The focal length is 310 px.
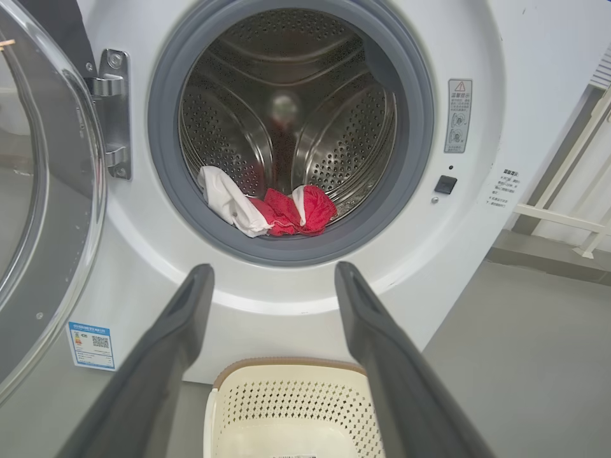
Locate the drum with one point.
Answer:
[286,95]

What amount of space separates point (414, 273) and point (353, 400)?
263 mm

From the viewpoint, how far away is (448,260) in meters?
0.445

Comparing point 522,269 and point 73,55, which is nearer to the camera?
point 73,55

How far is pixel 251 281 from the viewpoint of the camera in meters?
0.460

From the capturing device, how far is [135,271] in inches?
16.21

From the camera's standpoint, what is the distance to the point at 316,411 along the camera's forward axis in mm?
561

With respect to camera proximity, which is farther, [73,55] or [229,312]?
[229,312]

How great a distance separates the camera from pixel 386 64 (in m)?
0.338

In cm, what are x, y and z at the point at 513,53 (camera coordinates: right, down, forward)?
(20.9, -17.7, 32.0)

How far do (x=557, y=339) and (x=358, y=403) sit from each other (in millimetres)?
798

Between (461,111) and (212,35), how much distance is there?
0.284 meters

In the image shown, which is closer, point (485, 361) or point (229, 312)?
point (229, 312)

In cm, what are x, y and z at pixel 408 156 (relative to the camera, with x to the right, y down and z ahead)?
(12.2, -8.6, 38.3)

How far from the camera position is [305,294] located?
47.8cm

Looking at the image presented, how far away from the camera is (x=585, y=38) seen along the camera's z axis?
0.317 m

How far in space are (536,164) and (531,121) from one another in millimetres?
54

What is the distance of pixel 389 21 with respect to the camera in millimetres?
305
